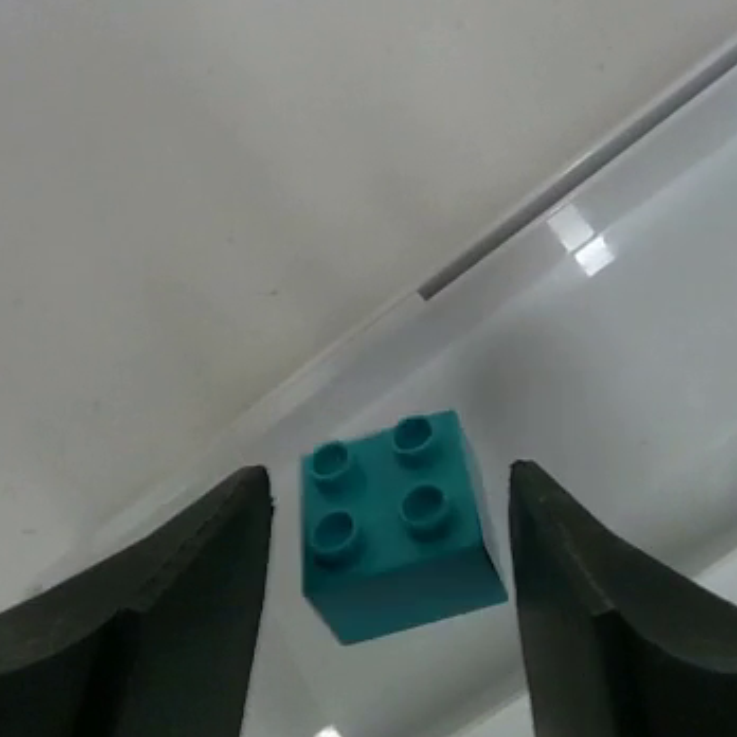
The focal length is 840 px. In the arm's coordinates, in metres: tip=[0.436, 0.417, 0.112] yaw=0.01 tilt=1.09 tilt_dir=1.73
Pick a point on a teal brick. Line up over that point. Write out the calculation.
Teal brick: at (394, 536)
Spot straight below the gripper: (390, 482)
Error right in the image ~ 0.004 m
Error up in the image ~ -0.009 m
Image right, in the arm's axes = (cos(yaw), sin(yaw)) = (cos(0.01), sin(0.01)) = (1.000, 0.010)
Image up, in the arm's axes = (-sin(yaw), cos(yaw)) = (-0.010, 1.000)
Move = error right * image right + error up * image up = 0.004 * (1.000, 0.010) + (-0.009) * (-0.010, 1.000) = (0.004, -0.009) m
Goal = tip + move = (0.436, 0.417) + (0.004, -0.009) = (0.440, 0.408) m
Distance to move = sqrt(0.004**2 + (-0.009)**2) = 0.010 m
Lined up before moving (within 0.02 m)? 0.010 < 0.02, so yes
